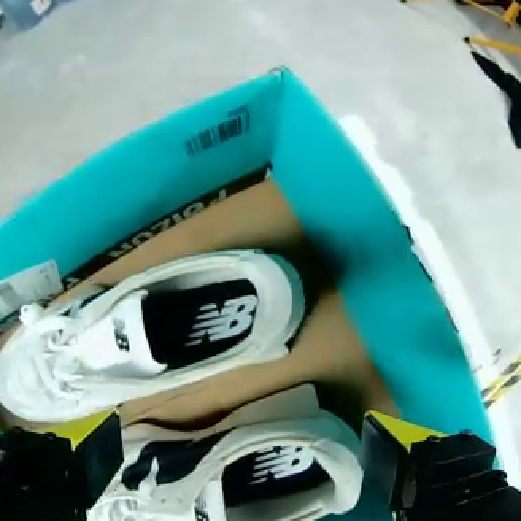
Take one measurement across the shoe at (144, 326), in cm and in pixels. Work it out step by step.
Actual size ≈ 7.1 cm
Endpoints: (130, 277), (163, 390)
Apparent size = √((163 − 130)² + (390 − 277)²) = 118 px
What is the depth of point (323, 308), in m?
0.282
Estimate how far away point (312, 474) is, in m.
0.234
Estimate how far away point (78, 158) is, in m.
1.125
